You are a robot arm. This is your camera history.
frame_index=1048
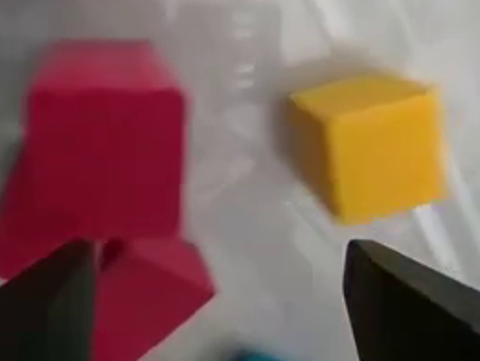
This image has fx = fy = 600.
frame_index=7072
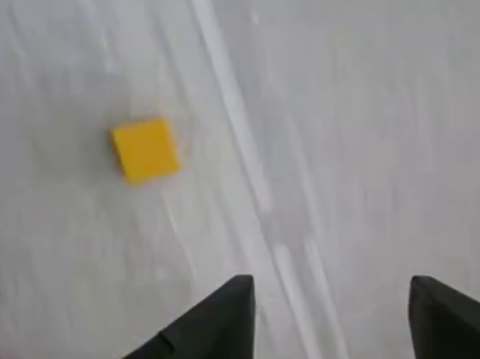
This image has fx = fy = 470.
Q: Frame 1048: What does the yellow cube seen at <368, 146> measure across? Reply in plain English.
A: Somewhere near 4.2 centimeters.
